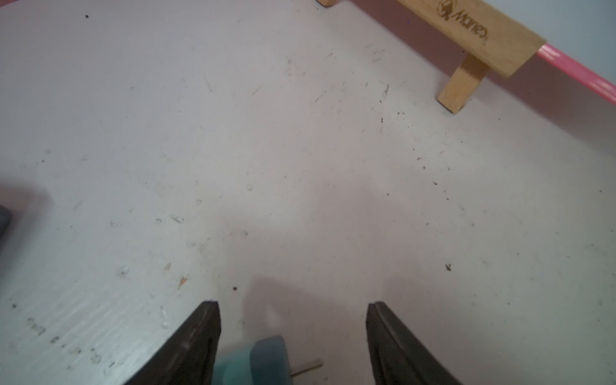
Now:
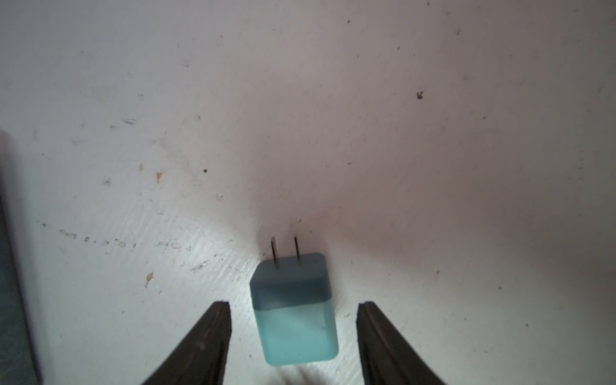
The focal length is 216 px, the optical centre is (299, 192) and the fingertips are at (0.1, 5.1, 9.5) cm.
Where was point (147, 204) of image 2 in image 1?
[154, 310]
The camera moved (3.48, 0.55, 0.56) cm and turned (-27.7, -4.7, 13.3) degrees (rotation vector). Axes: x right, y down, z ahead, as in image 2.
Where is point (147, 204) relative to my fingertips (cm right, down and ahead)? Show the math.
Same point in image 1: (154, 310)
Lens distortion: small
Without the rotation = (154, 310) rotated by (27.7, 4.7, -13.3) degrees = (211, 216)
Shift in x = 211 - 147 = 64 px
Pixels from centre = 211 - 299 = -88 px
Depth = (focal length * move right - pixels from centre * move ahead) / shift = (216 * 3.48 - (-88) * 0.56) / 64 = (751.68 - (-49.28)) / 64 = 800.96 / 64 = 12.5 cm
Right of the camera = (x - centre x) * depth / focal length = (147 - 299) * 12.5 / 216 = -8.8 cm
Down from the camera = (y - centre y) * depth / focal length = (204 - 192) * 12.5 / 216 = 0.7 cm
Offset = (right, down, depth) - fingertips = (-8.8, 0.7, 12.5) - (0.1, 5.1, 9.5) = (-8.9, -4.4, 3.0) cm
Is that point where the fingertips would close? no
